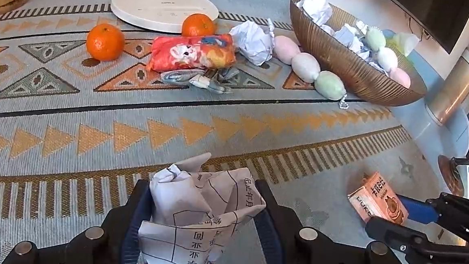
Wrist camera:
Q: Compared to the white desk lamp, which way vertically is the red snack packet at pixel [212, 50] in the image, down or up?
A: down
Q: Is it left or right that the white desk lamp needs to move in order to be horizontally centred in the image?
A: right
